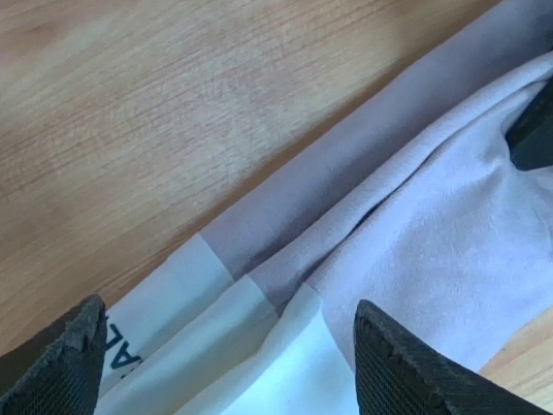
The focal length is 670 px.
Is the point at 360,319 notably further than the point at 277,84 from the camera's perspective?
No

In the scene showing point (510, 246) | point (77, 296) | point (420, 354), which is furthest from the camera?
point (510, 246)

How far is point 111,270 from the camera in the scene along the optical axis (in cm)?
16.6

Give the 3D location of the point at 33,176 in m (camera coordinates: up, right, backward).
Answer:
(0.008, -0.058, -0.157)

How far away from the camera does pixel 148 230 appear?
168 millimetres

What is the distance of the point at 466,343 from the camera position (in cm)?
18.8

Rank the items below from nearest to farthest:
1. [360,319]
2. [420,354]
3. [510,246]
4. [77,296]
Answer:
[420,354] < [360,319] < [77,296] < [510,246]

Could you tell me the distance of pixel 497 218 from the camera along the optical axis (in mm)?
188

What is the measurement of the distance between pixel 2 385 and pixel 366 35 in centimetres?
13.3

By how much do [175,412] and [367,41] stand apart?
0.11m

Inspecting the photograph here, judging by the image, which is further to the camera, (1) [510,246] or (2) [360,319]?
(1) [510,246]

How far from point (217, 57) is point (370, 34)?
0.144 ft

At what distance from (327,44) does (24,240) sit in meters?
0.09

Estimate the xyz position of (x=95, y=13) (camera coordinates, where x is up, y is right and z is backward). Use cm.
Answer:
(4.6, -4.3, -15.8)

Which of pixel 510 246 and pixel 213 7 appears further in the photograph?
pixel 510 246

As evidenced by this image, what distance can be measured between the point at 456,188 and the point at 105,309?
98 millimetres

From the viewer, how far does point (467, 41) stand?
0.19 meters

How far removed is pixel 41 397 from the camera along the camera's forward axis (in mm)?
97

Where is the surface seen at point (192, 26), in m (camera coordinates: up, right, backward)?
(0.045, -0.021, -0.167)

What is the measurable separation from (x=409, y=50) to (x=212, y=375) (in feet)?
0.34

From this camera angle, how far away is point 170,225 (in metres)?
0.17

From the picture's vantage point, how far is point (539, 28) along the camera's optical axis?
0.622 feet

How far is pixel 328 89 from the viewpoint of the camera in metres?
0.18
